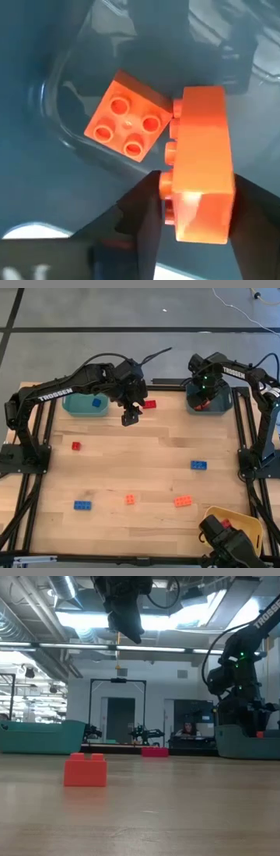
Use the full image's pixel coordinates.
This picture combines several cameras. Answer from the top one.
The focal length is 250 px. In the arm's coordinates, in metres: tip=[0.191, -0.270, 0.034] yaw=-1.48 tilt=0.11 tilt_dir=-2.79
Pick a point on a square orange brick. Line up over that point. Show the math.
Square orange brick: pixel (129, 117)
Where the gripper would land: (193, 183)
Offset right in the image ≈ -0.029 m
Offset up in the image ≈ 0.022 m
Image right, in the arm's axes = (cos(yaw), sin(yaw)) = (cos(-1.48), sin(-1.48)) = (0.091, -0.996)
Image up, in the arm's axes = (-sin(yaw), cos(yaw)) = (0.996, 0.091)
Move = offset right × image right + offset up × image up = -0.029 × (0.091, -0.996) + 0.022 × (0.996, 0.091) = (0.019, 0.031) m
Target = tip + move = (0.191, -0.270) + (0.019, 0.031) = (0.210, -0.239) m
Distance to move = √(0.019² + 0.031²) = 0.036 m
Lined up before moving (within 0.02 m)? 0.036 ≥ 0.02, so no
